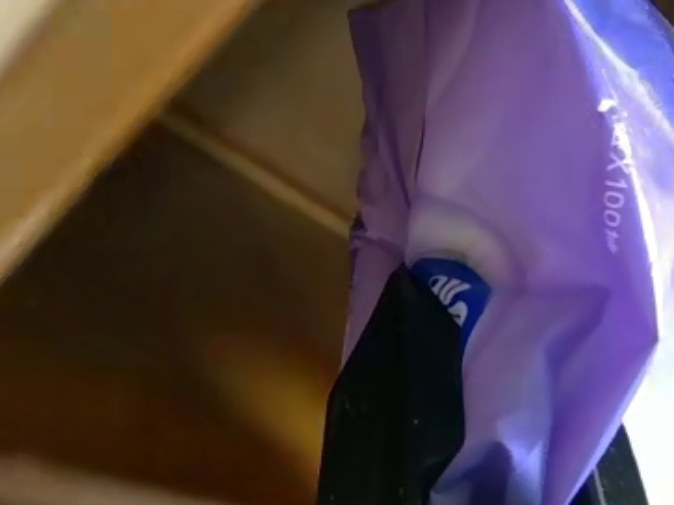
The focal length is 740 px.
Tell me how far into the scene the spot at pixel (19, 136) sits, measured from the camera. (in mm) 87mm
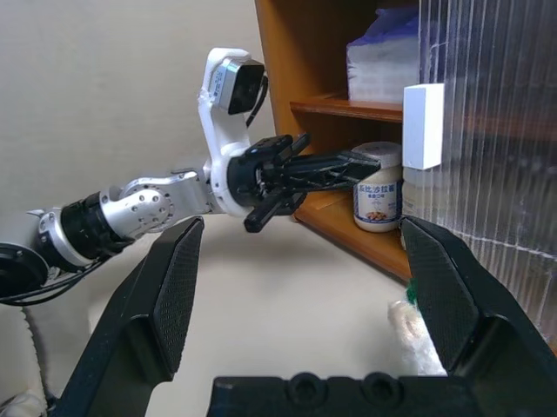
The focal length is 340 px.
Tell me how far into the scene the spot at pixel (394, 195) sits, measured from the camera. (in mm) 372mm
